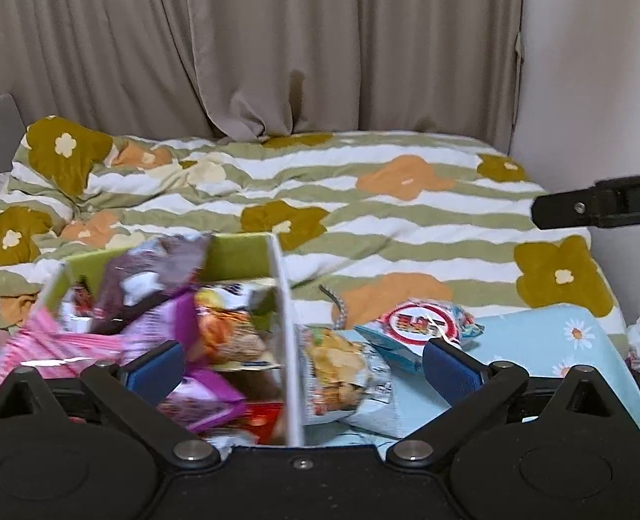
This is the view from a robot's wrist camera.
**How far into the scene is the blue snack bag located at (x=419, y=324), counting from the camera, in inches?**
Its depth is about 13.8 inches.

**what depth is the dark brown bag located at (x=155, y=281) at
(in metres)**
Depth: 0.261 metres.

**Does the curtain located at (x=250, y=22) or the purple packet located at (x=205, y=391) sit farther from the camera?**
The curtain is more distant.

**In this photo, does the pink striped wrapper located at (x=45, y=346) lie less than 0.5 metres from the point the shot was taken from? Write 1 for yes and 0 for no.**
1

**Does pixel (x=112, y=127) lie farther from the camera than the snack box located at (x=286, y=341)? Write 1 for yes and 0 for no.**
1

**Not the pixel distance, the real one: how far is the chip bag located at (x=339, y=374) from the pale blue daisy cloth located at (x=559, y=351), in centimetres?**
It's about 29.7 centimetres.

